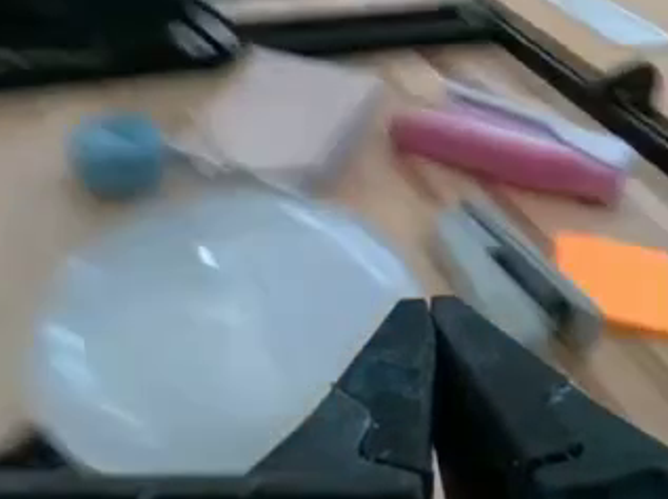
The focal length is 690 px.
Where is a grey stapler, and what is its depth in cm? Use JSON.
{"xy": [508, 283], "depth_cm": 37.7}
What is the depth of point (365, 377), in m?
0.076
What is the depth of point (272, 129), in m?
0.516
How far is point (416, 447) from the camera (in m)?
0.062
